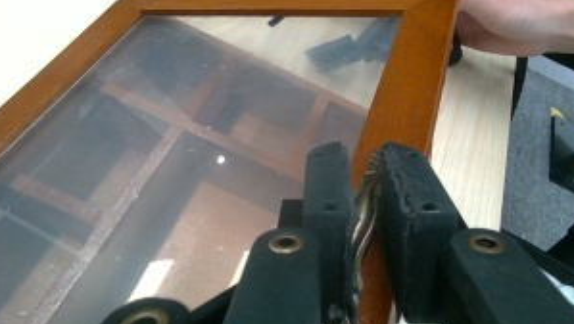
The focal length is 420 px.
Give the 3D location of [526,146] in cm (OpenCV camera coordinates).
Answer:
(83.9, -5.3, 138.4)

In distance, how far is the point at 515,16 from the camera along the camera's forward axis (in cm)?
29.6

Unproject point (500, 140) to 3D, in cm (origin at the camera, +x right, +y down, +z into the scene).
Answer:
(19.3, -1.9, 36.1)

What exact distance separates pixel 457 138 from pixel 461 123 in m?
0.02

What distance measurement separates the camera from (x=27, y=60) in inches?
11.43

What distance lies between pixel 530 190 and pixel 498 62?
41.42 inches

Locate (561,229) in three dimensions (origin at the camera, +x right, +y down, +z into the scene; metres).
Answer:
(0.857, 0.211, 1.230)

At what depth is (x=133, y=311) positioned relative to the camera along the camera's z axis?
6.3cm

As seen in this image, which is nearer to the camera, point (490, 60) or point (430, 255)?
point (430, 255)

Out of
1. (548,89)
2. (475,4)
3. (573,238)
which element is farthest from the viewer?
(548,89)

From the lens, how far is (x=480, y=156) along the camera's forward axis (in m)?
0.34

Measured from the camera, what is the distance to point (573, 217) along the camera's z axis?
4.153ft

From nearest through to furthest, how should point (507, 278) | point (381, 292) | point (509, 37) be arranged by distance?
point (507, 278) → point (381, 292) → point (509, 37)

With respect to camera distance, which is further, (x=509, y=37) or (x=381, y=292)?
(x=509, y=37)

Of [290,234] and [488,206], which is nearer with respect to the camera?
[290,234]

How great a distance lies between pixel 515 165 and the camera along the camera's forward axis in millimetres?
1325

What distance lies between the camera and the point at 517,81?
428mm

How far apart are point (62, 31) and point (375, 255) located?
0.990 ft

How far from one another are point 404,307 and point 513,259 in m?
0.03

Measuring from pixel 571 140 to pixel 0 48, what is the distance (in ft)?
5.49

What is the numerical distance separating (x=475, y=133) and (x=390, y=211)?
30.9cm

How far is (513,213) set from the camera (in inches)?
48.01

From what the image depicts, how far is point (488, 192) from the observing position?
327 mm
